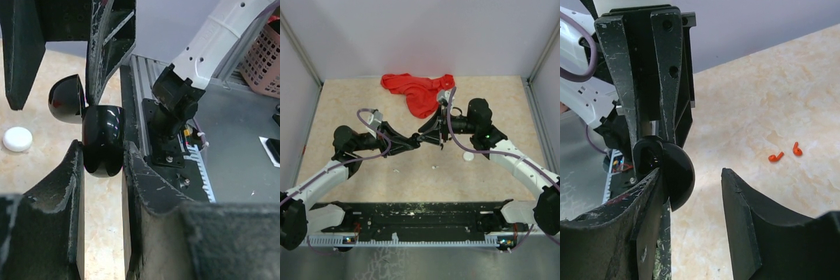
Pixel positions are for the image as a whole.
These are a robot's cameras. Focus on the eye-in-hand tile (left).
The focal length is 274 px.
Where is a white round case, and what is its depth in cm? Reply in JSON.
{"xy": [17, 139], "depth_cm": 46.3}
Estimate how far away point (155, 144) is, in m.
0.556
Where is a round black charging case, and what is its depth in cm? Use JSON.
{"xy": [102, 140], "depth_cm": 11.6}
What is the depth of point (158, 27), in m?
0.772
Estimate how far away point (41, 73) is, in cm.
64.7
